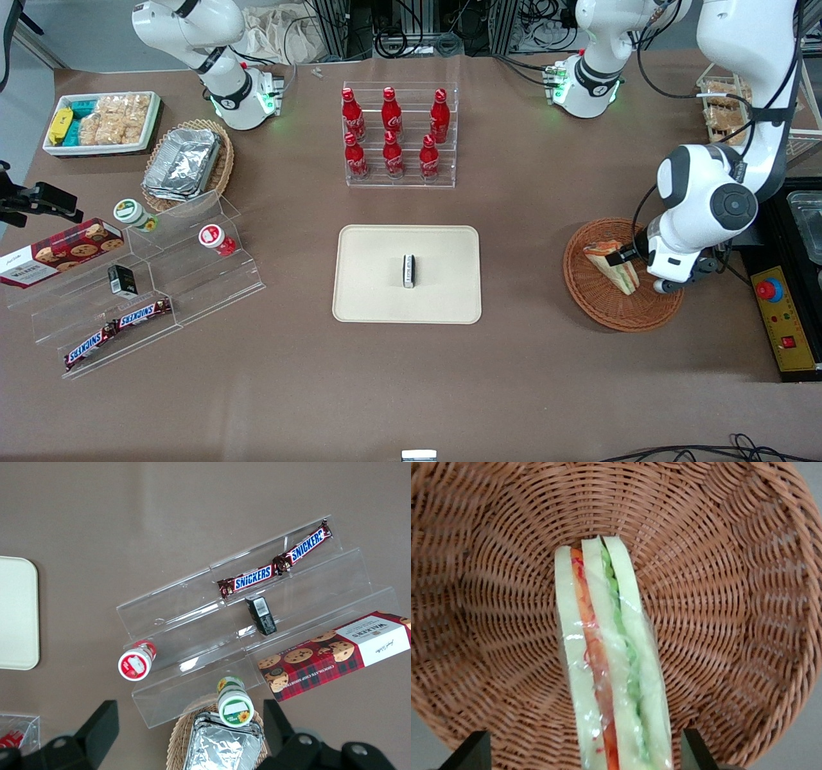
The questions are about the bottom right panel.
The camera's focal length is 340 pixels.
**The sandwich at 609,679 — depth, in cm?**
The depth is 17.5 cm.

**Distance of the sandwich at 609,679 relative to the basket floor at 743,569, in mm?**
133 mm or so.

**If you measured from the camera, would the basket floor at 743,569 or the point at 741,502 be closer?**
That's the point at 741,502.

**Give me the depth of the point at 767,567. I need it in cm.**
21.8 cm, roughly.

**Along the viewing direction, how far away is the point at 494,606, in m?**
I'd estimate 0.262 m.

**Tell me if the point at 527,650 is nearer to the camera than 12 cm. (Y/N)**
N.

